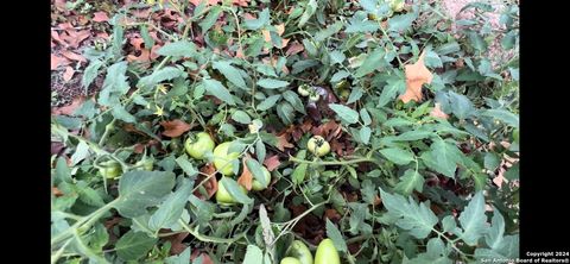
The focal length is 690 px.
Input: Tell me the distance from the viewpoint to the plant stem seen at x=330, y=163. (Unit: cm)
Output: 128.5
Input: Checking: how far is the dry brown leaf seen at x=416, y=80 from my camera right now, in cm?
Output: 137.2
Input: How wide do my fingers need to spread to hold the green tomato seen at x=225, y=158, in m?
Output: 0.060
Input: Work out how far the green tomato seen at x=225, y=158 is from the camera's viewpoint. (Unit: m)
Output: 1.277
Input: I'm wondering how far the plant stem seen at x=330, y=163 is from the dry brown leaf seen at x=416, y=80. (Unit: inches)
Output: 10.0
